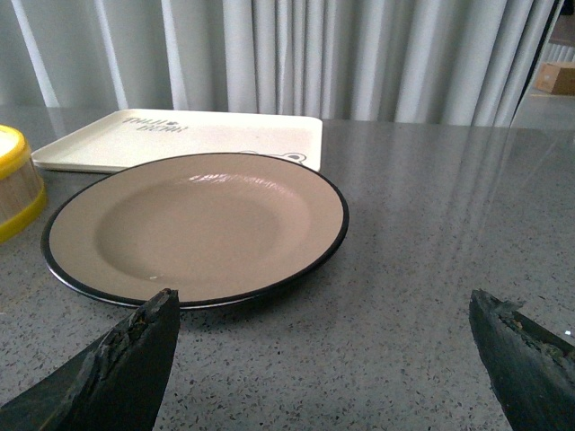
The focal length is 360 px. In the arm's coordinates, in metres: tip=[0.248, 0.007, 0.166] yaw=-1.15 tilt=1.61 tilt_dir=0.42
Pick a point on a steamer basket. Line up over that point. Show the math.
Steamer basket: at (22, 192)
Where the gripper would land: below the image
Offset right in the image ≈ -0.261 m
Offset up in the image ≈ 0.232 m
Image right, in the arm's axes = (cos(yaw), sin(yaw)) = (cos(-1.15), sin(-1.15)) = (0.408, -0.913)
Image up, in the arm's axes = (-sin(yaw), cos(yaw)) = (0.913, 0.408)
Move = offset right × image right + offset up × image up = -0.261 × (0.408, -0.913) + 0.232 × (0.913, 0.408) = (0.105, 0.333) m
Target = tip + move = (0.248, 0.007) + (0.105, 0.333) = (0.353, 0.340) m
Distance to move = √(0.105² + 0.333²) = 0.349 m
Lined up before moving (within 0.02 m)? 0.349 ≥ 0.02, so no
